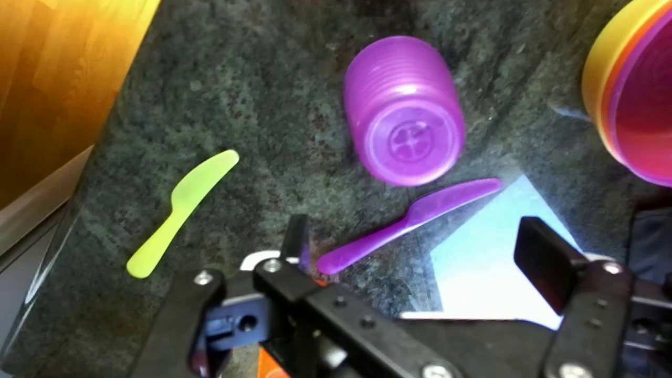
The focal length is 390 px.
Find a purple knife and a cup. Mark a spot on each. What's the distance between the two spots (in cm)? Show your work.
Purple knife: pixel (418, 214), depth ≈ 31.8 cm
Cup: pixel (404, 112), depth ≈ 19.0 cm
Gap across the image ≈ 6.7 cm
Depth gap = 31.8 - 19.0 = 12.8 cm
Distance = sqrt(gap across the image^2 + depth gap^2) = sqrt(6.7^2 + 12.8^2) = 14.4 cm
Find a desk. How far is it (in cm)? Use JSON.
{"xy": [263, 94], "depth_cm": 27.5}
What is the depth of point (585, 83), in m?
0.248
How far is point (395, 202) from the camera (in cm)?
31.8
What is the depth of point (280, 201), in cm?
32.3
